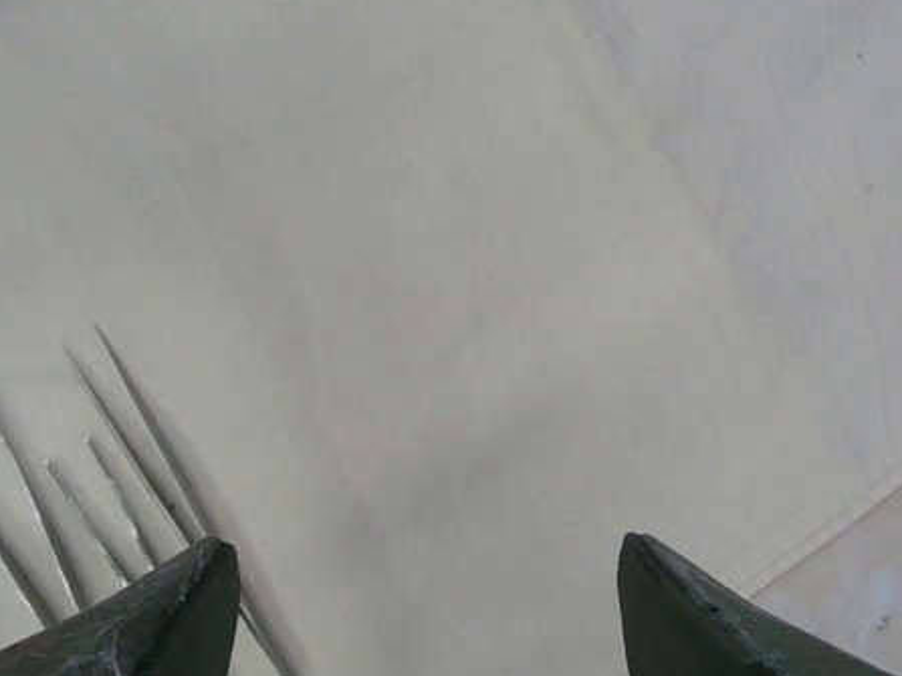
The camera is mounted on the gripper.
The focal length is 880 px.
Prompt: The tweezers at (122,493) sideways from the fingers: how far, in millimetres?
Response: My estimate is 102 mm left.

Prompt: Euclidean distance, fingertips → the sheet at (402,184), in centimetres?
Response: 18.1 cm away.

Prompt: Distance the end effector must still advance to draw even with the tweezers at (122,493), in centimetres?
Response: About 8.6 cm, forward only.

